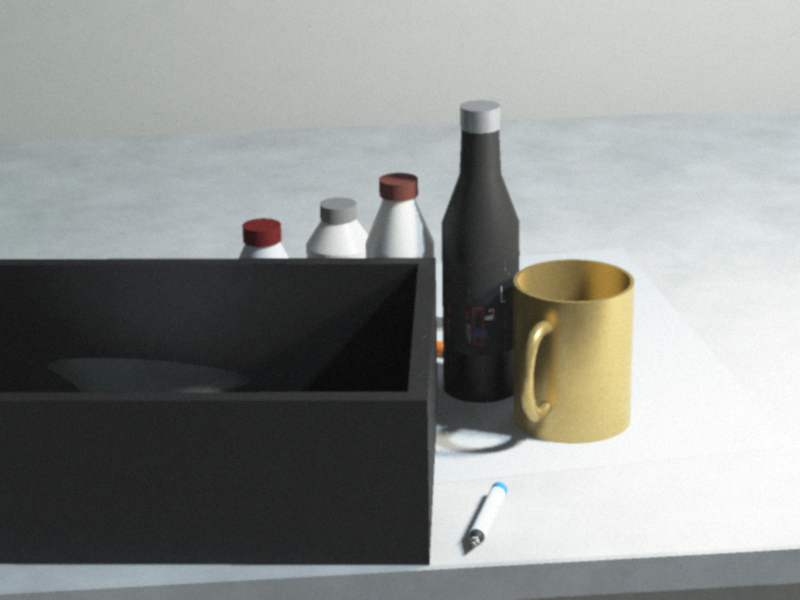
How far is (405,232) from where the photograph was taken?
1588 millimetres

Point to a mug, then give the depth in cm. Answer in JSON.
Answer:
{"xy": [573, 350], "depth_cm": 151.8}

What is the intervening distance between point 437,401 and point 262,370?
5.42 inches

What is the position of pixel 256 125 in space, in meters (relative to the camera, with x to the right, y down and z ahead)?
(-0.158, -0.192, 2.294)

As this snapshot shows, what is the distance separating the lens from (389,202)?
158.8cm

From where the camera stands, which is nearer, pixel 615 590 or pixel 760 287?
pixel 615 590

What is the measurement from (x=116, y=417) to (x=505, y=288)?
14.45 inches

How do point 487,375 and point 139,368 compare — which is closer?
point 139,368

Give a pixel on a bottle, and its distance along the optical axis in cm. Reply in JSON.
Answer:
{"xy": [479, 265], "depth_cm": 157.4}

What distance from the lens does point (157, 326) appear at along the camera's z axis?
159.1 cm

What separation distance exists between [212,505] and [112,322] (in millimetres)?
270

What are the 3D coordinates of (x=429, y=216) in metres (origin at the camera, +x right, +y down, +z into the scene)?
(0.029, -0.081, 2.023)

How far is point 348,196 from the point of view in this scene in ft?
6.834

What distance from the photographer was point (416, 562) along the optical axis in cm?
137.9

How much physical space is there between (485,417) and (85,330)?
31.4 centimetres

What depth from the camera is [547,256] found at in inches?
75.34

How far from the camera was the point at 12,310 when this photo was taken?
5.219 feet

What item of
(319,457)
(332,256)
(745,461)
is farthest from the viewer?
(332,256)

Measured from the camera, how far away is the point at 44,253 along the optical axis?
194.6 cm
